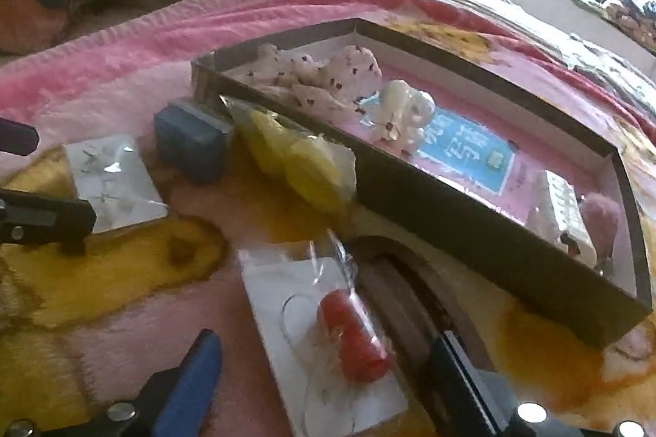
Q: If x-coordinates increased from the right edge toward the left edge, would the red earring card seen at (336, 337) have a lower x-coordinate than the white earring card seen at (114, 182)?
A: yes
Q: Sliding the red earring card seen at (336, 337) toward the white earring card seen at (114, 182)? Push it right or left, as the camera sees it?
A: left
